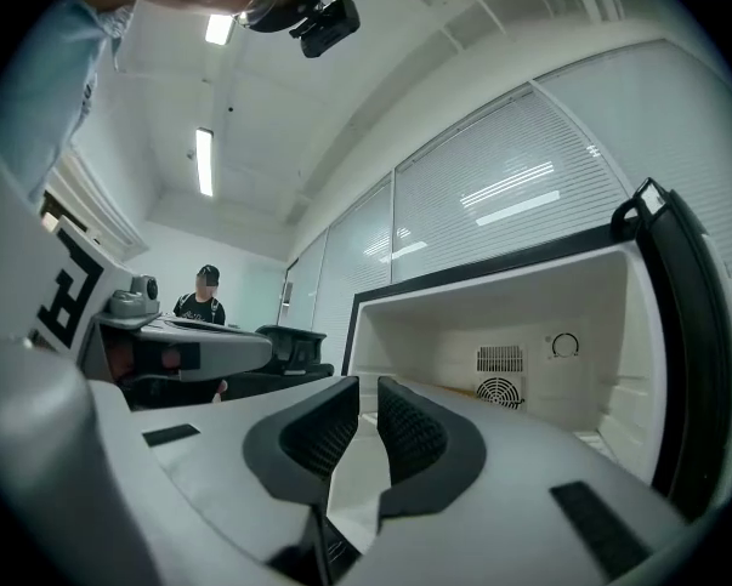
In terms of distance to the camera, between the surface at <329, 191> and the surface at <350, 237> the larger belongs to the surface at <329, 191>.
In terms of distance to the camera, between the surface at <301, 367> and the surface at <265, 319> the larger belongs to the surface at <265, 319>.
In terms of distance to the camera, between the surface at <272, 235> and the surface at <403, 135> the larger belongs to the surface at <272, 235>.
The camera is separated from the surface at <210, 374> by 9 cm.
